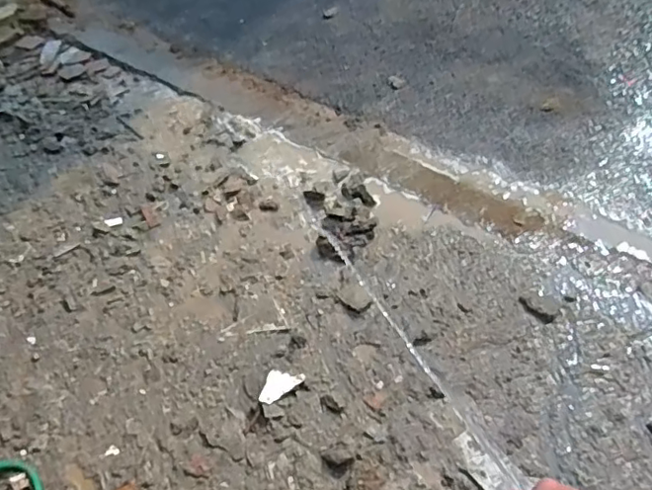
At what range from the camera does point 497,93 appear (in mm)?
2189

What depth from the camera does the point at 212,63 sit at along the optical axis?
2.45 meters

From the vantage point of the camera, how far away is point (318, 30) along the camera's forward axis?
2555mm

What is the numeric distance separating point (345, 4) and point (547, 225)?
147.0 centimetres

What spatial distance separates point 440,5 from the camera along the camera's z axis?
258.6cm

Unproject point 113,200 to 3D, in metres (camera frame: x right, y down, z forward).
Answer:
(-0.753, -0.159, 1.999)

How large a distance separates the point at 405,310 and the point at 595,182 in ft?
2.72

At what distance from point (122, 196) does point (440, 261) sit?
1.14 meters

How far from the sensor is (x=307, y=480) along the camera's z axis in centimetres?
135.6

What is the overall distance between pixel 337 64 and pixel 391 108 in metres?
0.36

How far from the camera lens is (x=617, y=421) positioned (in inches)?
54.80

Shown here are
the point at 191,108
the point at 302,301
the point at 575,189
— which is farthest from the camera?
the point at 191,108

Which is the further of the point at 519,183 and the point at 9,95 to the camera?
the point at 9,95

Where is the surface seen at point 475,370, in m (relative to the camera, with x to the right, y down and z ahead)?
(0.394, 0.332, 1.487)

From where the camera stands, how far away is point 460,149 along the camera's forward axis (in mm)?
2024

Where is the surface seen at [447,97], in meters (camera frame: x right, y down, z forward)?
(0.472, -0.576, 2.203)

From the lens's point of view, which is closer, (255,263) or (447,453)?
(447,453)

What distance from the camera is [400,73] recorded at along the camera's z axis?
2.30m

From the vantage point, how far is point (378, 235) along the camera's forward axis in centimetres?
180.4

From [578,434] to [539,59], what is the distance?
1534 mm

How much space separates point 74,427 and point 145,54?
167.9 cm

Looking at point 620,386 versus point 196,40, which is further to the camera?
point 196,40

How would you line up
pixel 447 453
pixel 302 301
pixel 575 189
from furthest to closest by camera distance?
pixel 575 189 → pixel 302 301 → pixel 447 453
